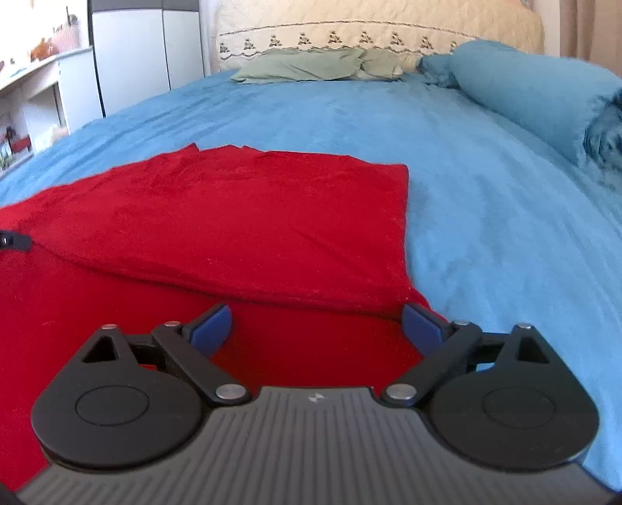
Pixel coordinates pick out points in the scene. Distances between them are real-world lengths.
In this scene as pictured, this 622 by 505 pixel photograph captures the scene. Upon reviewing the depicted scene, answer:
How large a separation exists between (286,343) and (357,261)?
2.45 inches

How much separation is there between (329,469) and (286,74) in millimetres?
1100

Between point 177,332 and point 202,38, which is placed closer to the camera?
point 177,332

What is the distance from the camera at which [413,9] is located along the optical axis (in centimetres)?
94.8

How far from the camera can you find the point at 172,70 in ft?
3.801

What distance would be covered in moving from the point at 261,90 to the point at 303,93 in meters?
0.194

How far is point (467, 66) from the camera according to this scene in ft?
2.147

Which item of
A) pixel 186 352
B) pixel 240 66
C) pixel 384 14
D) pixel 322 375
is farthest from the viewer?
pixel 240 66

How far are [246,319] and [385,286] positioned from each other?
7.5cm

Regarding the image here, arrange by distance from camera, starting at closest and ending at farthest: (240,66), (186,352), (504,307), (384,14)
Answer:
(186,352) → (504,307) → (384,14) → (240,66)

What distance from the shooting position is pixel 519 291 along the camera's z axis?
0.152 m

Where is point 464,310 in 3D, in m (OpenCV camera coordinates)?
(0.085, 0.036, 0.146)

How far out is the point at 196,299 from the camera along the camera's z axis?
0.155 metres

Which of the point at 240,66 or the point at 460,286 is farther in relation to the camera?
the point at 240,66

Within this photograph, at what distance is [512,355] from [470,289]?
10.0cm

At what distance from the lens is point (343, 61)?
2.868 ft

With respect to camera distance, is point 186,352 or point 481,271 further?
point 481,271

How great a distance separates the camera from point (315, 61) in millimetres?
898

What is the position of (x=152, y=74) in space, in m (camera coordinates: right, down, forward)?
(-0.771, -0.818, 1.030)

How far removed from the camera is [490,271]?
0.550 feet

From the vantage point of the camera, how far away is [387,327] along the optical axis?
0.132 m

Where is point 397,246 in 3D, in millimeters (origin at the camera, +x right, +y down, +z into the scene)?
(51, 0, 176)
